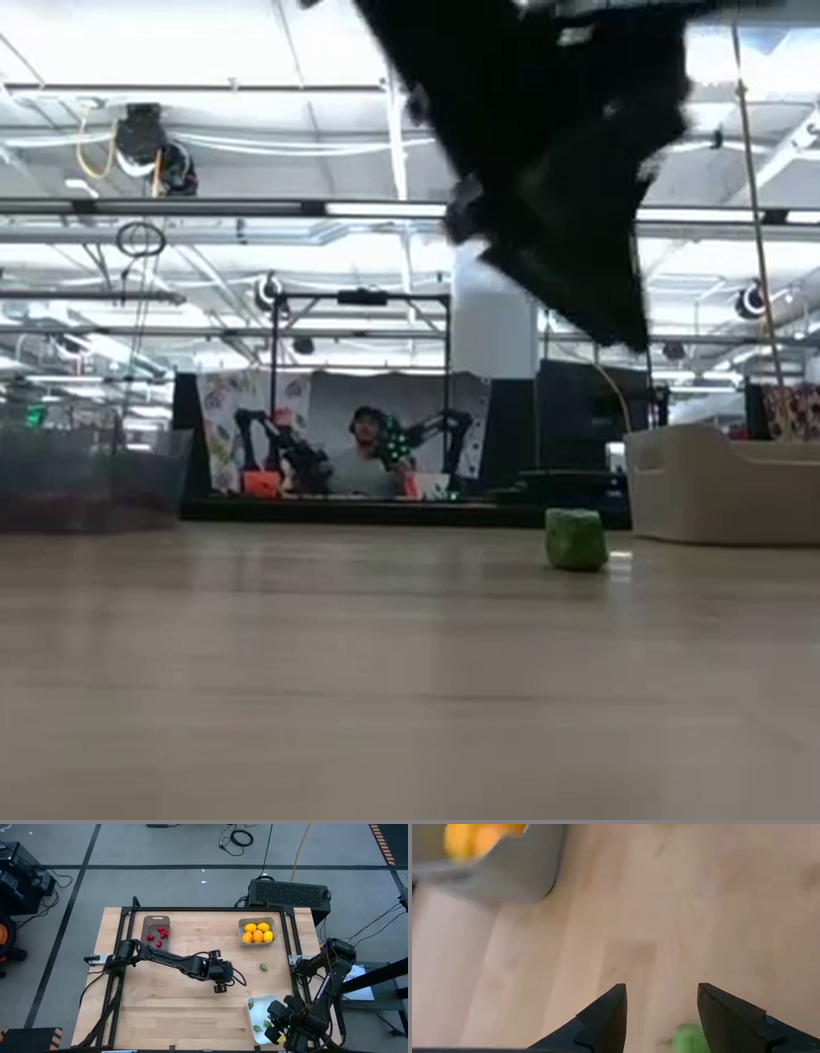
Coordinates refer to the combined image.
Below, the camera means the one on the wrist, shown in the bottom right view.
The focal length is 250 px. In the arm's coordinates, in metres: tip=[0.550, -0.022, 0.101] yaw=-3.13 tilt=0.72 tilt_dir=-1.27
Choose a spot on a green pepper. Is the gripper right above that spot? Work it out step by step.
Green pepper: pixel (690, 1043)
Where the gripper would land: (682, 1019)
Offset right in the image ≈ 0.007 m
Offset up in the image ≈ -0.017 m
Image right, in the arm's axes = (cos(yaw), sin(yaw)) = (cos(-3.13), sin(-3.13)) = (-1.000, -0.012)
Image up, in the arm's axes = (-sin(yaw), cos(yaw)) = (0.012, -1.000)
Move = offset right × image right + offset up × image up = 0.007 × (-1.000, -0.012) + (-0.017) × (0.012, -1.000) = (-0.007, 0.017) m
Goal = tip + move = (0.550, -0.022) + (-0.007, 0.017) = (0.543, -0.005) m
Distance to move = √((-0.007)² + 0.017²) = 0.018 m
Lined up (within 0.02 m)? 0.018 < 0.02, so yes
